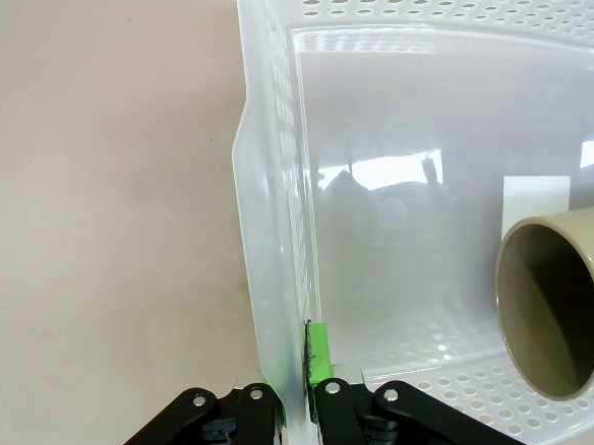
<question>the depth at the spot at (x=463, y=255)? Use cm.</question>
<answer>Roughly 20.3 cm from the viewpoint.</answer>
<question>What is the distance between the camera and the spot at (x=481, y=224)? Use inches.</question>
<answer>Depth: 7.8 in.</answer>
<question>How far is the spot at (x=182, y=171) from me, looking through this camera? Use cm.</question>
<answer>18.4 cm, roughly.</answer>
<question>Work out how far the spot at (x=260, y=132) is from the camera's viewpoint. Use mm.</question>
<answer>It's about 90 mm away.</answer>
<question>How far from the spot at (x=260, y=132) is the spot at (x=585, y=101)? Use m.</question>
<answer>Best guess: 0.229 m.</answer>
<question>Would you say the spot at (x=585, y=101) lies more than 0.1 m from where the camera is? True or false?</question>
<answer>true</answer>
